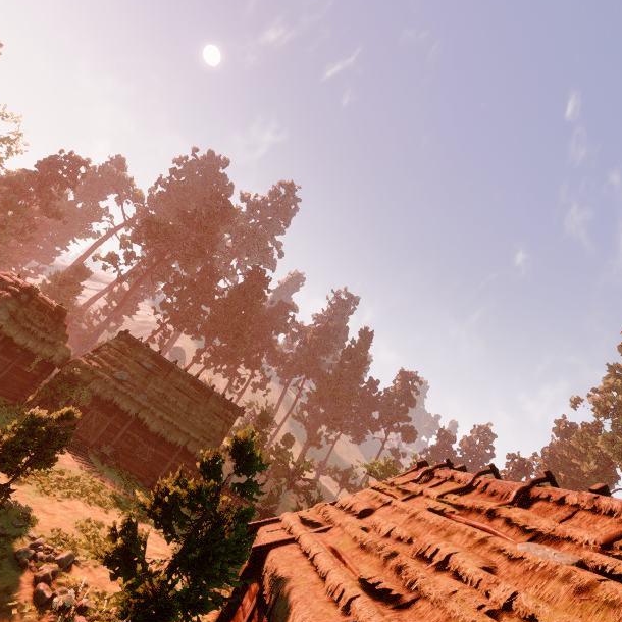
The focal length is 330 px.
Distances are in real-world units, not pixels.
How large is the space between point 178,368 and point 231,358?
26.0 m

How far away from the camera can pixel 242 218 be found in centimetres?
7459

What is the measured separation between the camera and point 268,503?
31256mm

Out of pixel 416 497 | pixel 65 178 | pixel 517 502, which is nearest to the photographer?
pixel 517 502

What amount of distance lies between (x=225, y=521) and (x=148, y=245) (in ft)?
178

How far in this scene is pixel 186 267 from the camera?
54510mm

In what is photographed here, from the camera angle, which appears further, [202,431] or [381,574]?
[202,431]

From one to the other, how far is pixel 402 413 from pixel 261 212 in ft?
179

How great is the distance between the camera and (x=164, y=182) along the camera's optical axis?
69358mm

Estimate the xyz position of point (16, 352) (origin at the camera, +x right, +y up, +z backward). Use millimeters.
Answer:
(-19027, -2681, -20963)

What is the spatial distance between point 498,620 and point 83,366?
27148 millimetres

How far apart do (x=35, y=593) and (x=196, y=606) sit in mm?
6899

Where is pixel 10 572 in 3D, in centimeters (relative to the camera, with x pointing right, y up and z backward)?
(-867, -755, -927)

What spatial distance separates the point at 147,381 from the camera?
25623 millimetres

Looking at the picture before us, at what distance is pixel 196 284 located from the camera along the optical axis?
173 feet

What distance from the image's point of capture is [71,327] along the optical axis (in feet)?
170

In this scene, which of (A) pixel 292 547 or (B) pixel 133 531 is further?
(A) pixel 292 547

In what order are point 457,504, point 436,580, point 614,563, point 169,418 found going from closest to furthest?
point 614,563
point 436,580
point 457,504
point 169,418

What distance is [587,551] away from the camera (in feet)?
15.8

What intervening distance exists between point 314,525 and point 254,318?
54.0m

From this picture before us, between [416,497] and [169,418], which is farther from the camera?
[169,418]

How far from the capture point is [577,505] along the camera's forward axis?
6418mm

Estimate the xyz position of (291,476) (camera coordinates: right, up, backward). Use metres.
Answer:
(-2.34, -19.19, -37.49)
